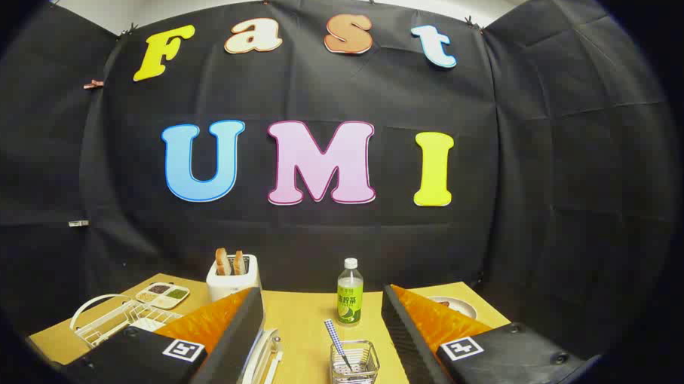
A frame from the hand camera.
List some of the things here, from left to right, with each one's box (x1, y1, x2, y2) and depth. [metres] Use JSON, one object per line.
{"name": "colorful letter", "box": [133, 25, 195, 81], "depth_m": 0.703}
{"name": "white divided tray", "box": [135, 282, 190, 309], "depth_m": 0.537}
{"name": "colorful letter", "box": [161, 120, 245, 203], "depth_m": 0.738}
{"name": "white toaster", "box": [206, 254, 262, 302], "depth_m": 0.467}
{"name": "bread slice", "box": [215, 248, 231, 276], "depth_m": 0.541}
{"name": "colorful letter", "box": [225, 18, 283, 54], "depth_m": 0.739}
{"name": "colorful letter", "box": [268, 121, 375, 206], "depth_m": 0.781}
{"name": "colorful letter", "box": [324, 14, 373, 54], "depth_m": 0.767}
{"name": "green bottle", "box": [337, 258, 363, 326], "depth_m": 0.509}
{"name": "colorful letter", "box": [411, 26, 456, 69], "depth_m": 0.797}
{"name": "colorful letter", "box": [414, 132, 454, 206], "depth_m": 0.812}

